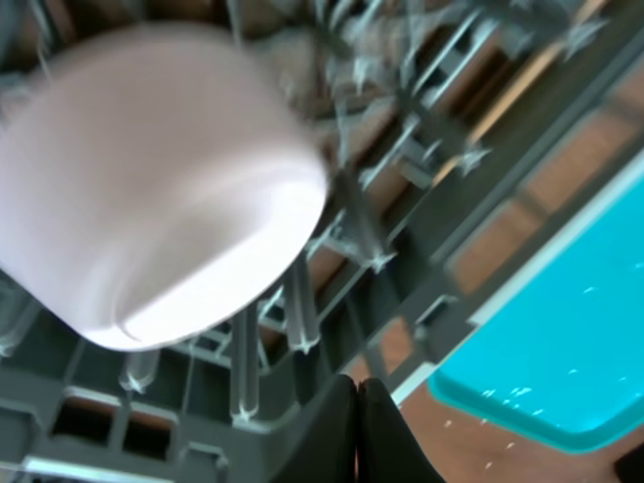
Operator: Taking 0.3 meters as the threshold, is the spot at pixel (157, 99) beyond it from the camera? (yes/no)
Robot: No.
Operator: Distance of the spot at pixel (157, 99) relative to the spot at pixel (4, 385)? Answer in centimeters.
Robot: I'd say 17.6 centimeters.
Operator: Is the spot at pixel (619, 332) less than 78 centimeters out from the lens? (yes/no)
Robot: Yes.
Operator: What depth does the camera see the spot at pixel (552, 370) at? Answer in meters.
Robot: That's 0.389 meters.
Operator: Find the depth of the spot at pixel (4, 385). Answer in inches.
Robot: Maybe 8.6 inches.
